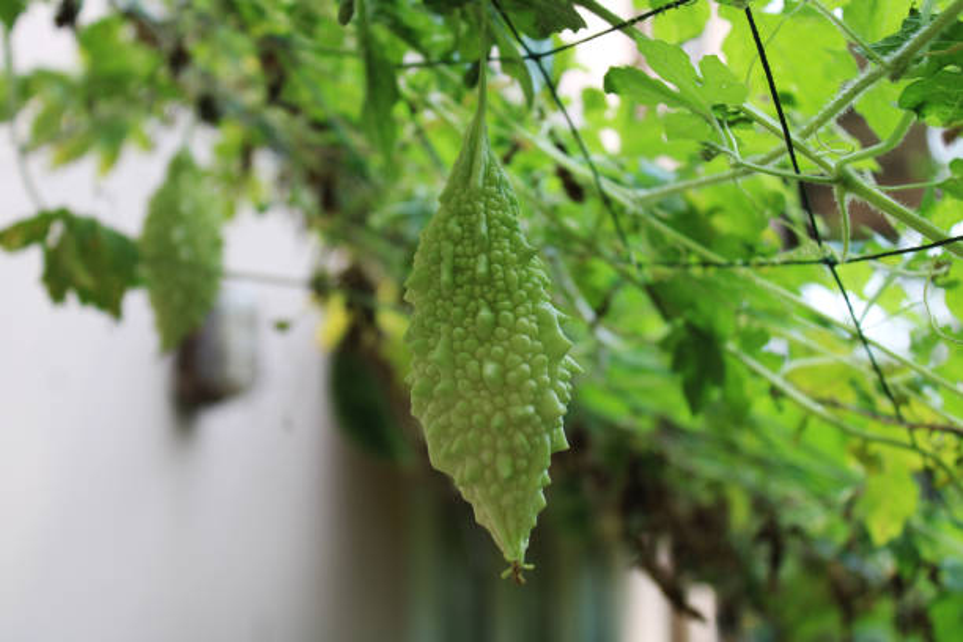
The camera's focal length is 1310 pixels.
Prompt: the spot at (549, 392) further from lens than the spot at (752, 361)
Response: no

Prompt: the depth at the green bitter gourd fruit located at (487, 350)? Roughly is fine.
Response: 386 millimeters

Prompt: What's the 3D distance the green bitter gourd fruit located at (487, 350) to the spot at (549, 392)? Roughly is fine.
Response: 23 millimeters

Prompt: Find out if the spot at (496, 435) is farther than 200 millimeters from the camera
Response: yes

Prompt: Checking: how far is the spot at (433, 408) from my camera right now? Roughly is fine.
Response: 394 millimeters

